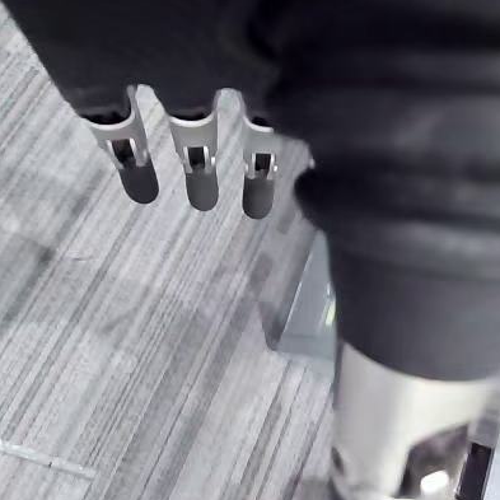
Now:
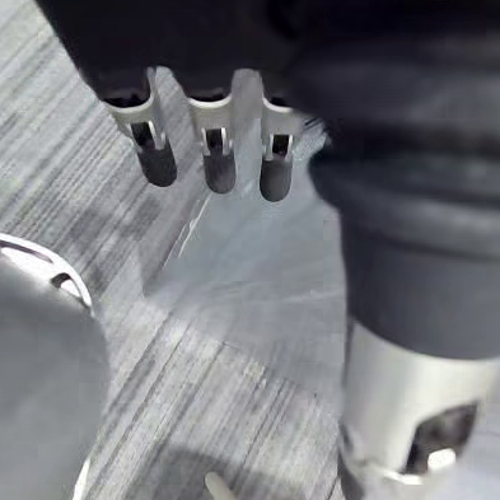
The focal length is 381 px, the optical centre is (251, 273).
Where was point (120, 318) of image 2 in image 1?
[250, 370]
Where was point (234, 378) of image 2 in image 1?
hidden
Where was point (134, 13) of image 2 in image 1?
on the gripper
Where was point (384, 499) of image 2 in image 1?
on the gripper
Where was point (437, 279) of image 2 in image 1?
on the gripper
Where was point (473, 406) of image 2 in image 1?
on the gripper
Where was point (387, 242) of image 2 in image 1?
on the gripper
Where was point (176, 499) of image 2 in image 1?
out of view
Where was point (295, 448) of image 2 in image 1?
hidden
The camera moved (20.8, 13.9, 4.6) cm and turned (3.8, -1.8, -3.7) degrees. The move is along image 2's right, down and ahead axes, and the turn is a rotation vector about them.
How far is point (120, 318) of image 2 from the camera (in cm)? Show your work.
Match in image 1: (250, 370)
Lens distortion: small
With the camera's turn undone = (250, 370) rotated by (-3.8, 1.8, 3.7) degrees = (255, 398)
Disparity in x = 255 - 120 = 135 px
Pixels from centre = 255 - 251 = 4 px
Depth = (focal length * move right - pixels from centre * move ahead) / disparity = (381 * 20.8 - 4 * 4.6) / 135 = (7924.8 - 18.4) / 135 = 7906.4 / 135 = 58.6 cm
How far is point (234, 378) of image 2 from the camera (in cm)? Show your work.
Match in image 1: hidden, so can't triangulate
Estimated depth ~ 63.7 cm
